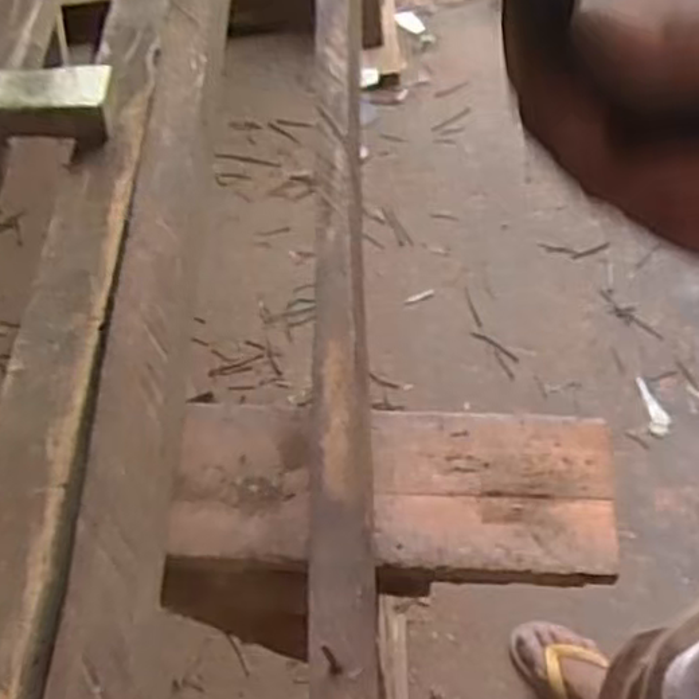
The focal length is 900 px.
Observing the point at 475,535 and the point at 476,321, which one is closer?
the point at 475,535

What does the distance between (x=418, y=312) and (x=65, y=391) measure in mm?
1094

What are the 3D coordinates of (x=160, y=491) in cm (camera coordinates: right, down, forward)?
(-10.9, 8.2, 51.9)

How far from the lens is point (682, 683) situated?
19.46 inches

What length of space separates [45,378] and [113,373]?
0.05 m

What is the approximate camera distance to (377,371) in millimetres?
1514

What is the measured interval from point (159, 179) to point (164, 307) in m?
0.11

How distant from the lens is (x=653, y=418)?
1461 mm

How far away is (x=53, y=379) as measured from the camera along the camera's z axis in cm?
55.4

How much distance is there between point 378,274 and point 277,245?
0.19 meters

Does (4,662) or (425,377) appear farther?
(425,377)

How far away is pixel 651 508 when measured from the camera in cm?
137.8

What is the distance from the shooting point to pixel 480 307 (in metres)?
1.60

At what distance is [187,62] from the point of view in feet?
2.32

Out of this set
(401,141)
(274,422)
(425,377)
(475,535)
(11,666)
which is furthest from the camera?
(401,141)

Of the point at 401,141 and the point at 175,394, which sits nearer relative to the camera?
the point at 175,394

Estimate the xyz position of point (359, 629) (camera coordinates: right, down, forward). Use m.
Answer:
(0.005, 0.141, 0.446)

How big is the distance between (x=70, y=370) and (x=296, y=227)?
115.4 centimetres

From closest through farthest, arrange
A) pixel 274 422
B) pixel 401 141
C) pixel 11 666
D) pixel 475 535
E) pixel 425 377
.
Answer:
pixel 11 666
pixel 475 535
pixel 274 422
pixel 425 377
pixel 401 141

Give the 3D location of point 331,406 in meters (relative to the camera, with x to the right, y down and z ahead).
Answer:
(-0.010, 0.033, 0.513)

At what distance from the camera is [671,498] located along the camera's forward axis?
139.0cm

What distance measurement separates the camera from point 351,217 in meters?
0.59

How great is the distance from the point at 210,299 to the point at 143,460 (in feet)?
3.45
